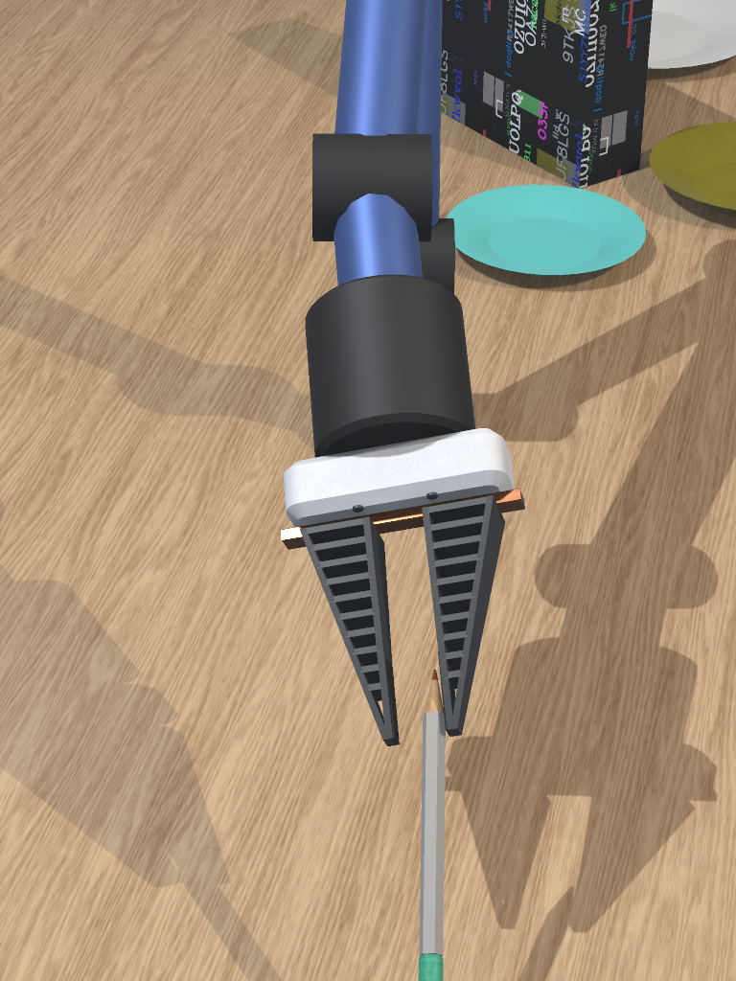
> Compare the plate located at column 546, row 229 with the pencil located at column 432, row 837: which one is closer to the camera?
The pencil
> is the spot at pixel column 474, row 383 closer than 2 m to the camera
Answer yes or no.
Yes
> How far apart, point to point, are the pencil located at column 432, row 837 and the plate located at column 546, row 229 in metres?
0.74 m
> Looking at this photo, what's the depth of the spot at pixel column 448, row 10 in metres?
1.74 m
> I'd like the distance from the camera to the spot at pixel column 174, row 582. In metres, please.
1.26 m
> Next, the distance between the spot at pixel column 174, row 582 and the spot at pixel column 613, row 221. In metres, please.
0.51 m
